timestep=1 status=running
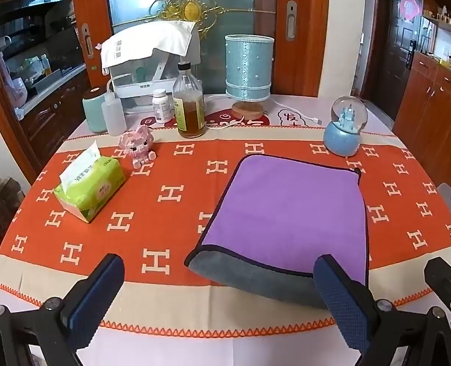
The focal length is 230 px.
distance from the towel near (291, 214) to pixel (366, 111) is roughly 34 centimetres
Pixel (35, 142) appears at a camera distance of 110 centimetres.
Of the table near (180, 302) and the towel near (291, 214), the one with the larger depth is the towel.
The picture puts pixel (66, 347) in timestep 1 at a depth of 4 centimetres.
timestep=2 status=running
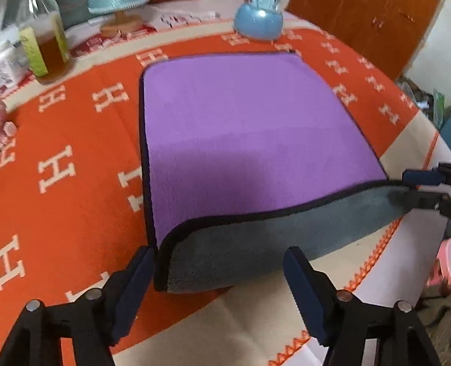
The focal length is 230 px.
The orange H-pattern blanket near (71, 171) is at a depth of 19 centimetres.
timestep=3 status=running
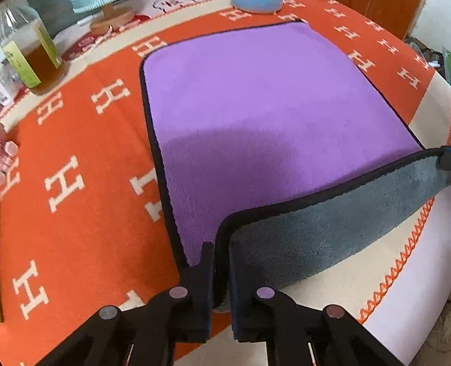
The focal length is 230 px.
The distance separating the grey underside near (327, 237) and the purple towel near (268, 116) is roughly 12 centimetres.
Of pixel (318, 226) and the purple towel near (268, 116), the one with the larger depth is the purple towel near (268, 116).
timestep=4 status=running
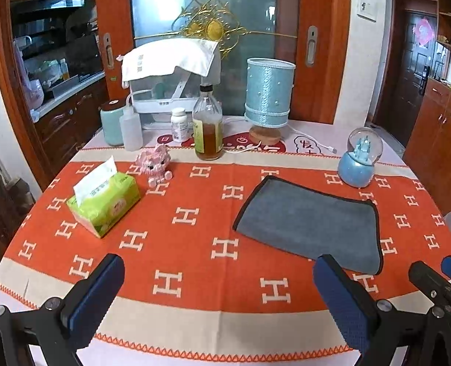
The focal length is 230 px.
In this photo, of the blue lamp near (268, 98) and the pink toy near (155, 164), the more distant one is the blue lamp.
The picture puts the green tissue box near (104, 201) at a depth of 38 centimetres.
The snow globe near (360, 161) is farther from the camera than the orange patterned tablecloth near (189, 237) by 8 centimetres.
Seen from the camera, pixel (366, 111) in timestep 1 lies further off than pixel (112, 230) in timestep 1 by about 8 centimetres.
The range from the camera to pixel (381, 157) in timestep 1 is 54 centimetres.
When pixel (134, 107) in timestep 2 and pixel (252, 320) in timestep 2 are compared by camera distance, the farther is pixel (134, 107) in timestep 2.
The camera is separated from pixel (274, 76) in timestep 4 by 54 centimetres.
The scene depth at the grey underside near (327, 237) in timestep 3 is 14 centimetres.
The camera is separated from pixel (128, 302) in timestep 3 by 14 centimetres.
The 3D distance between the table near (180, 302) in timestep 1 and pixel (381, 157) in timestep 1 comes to 63 centimetres.
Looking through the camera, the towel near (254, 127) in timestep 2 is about 25 centimetres away.
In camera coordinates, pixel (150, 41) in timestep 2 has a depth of 35 centimetres.
